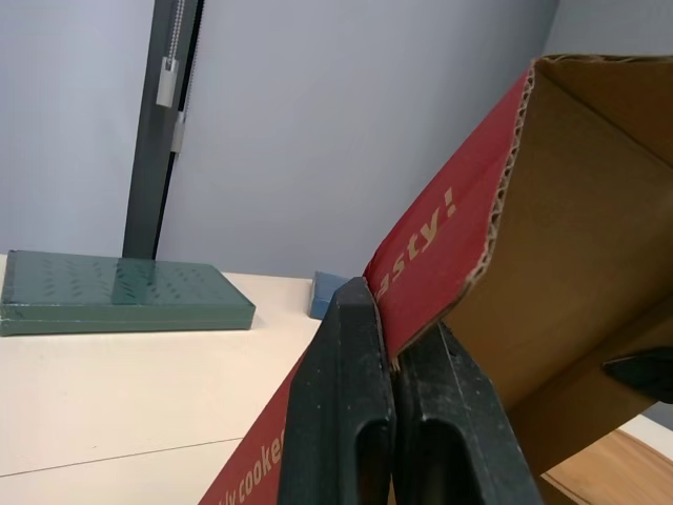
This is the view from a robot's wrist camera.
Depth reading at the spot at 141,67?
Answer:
707 millimeters
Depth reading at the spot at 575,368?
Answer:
250 millimeters
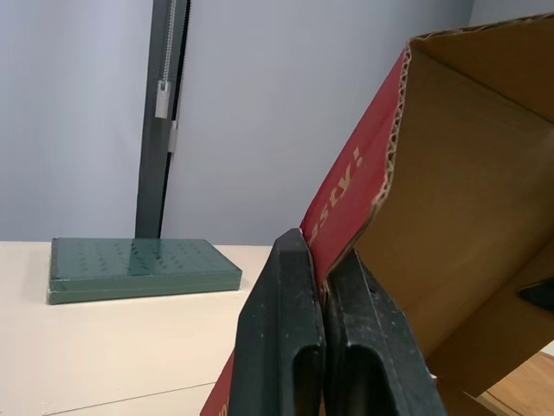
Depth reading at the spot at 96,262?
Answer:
444 millimeters
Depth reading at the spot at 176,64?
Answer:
770 millimeters
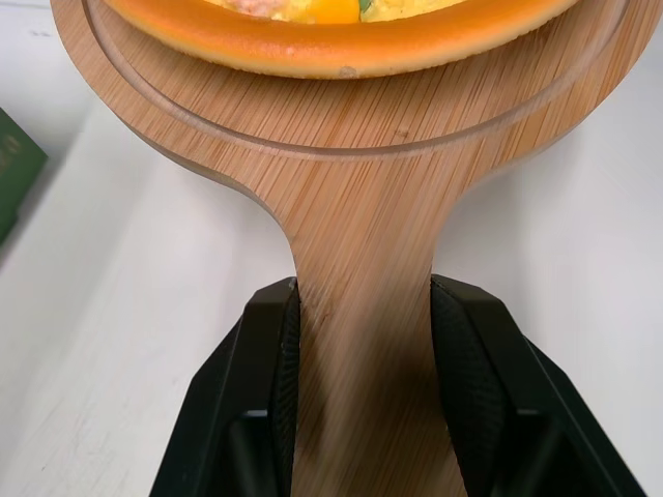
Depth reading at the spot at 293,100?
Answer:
106 millimeters
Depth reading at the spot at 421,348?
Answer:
87 millimeters
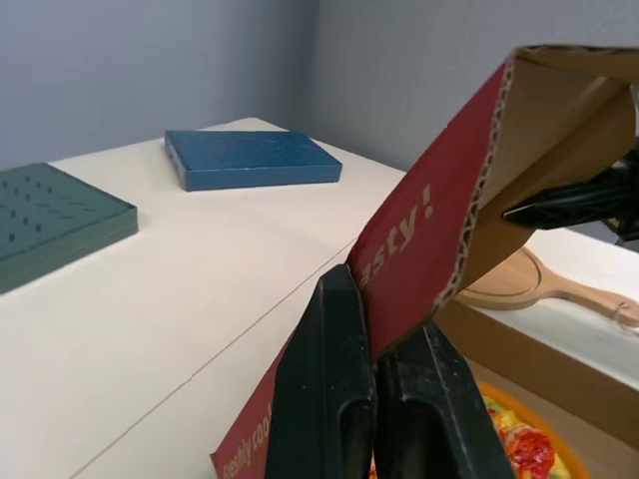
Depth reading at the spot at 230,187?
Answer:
549 millimeters
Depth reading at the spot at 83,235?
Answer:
373 millimeters
